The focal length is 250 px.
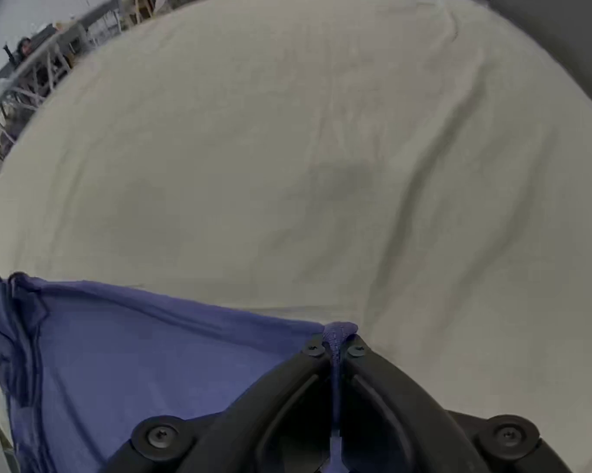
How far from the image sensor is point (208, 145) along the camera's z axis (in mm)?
241

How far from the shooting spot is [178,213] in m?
0.21

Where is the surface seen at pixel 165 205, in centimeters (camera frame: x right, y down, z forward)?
(-12.7, -2.9, 21.9)

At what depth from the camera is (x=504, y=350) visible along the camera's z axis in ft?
0.41

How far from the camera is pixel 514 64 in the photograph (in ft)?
0.87

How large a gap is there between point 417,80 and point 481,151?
0.434 ft

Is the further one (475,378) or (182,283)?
(182,283)

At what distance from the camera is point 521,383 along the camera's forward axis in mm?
111

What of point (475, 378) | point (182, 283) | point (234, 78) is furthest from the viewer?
point (234, 78)

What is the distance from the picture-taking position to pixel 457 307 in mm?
145

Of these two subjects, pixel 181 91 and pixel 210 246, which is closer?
pixel 210 246

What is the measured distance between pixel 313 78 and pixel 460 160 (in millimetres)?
201

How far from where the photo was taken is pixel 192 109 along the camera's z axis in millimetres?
275

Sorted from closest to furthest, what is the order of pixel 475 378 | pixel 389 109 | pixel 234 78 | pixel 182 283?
1. pixel 475 378
2. pixel 182 283
3. pixel 389 109
4. pixel 234 78

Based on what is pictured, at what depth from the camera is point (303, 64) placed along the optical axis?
284 millimetres

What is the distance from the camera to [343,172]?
0.666ft

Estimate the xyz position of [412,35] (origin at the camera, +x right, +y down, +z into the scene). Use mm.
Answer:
(195, -367, 311)

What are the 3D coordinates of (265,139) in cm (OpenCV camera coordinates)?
(-3.2, -9.5, 23.1)

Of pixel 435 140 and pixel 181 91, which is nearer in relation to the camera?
pixel 435 140

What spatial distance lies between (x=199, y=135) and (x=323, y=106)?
140 mm

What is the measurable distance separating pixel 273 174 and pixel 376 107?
137 mm

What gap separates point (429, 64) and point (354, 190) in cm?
26.5

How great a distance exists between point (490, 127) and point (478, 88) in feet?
0.29
